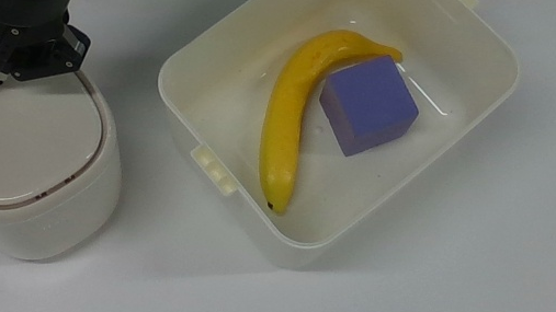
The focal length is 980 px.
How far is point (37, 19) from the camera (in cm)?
62.2
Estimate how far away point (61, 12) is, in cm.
63.7
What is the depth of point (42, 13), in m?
0.619
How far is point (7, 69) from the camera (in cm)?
71.0
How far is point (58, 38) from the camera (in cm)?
66.4
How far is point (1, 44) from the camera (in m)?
0.672
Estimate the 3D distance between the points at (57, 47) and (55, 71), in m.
0.019
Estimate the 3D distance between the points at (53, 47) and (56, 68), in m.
0.015
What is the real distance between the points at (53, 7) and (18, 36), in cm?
5.1
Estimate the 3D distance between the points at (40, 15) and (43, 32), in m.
0.041
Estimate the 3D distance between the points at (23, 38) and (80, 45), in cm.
4.1
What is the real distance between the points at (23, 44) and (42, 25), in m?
0.051
